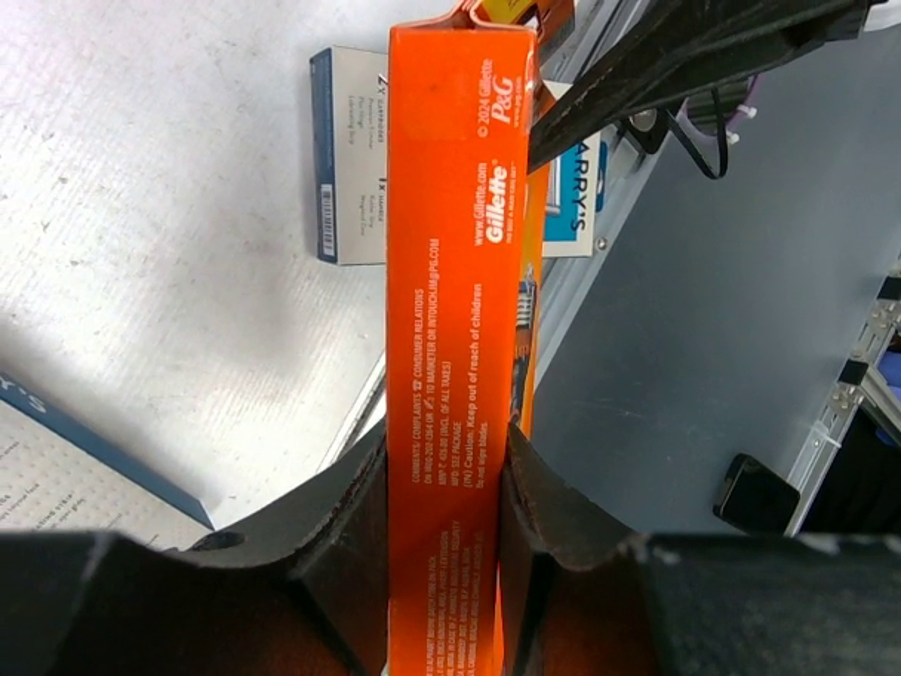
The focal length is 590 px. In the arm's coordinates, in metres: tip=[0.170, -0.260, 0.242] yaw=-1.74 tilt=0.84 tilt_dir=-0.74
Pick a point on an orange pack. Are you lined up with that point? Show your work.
Orange pack: pixel (460, 73)
Where the gripper would land if lowered vertically: (267, 321)
Gap right in the picture: about -0.018 m (measured parallel to the ground, though from here the point appears right of the landing spot)
Gap up in the picture: about 0.074 m
Picture right, in the arm's axes = (cos(yaw), sin(yaw)) = (cos(-1.74), sin(-1.74)) = (-0.168, -0.986)
Picture up, in the arm's axes = (-sin(yaw), cos(yaw)) = (0.986, -0.168)
Move = gap right * picture right + gap up * picture up = -0.018 * (-0.168, -0.986) + 0.074 * (0.986, -0.168) = (0.076, 0.005) m
New position = tip + move = (0.170, -0.260) + (0.076, 0.005) = (0.246, -0.255) m
Length of the move = sqrt(0.076^2 + 0.005^2) = 0.076 m
Lined up (within 0.02 m)? 0.076 >= 0.02, so no
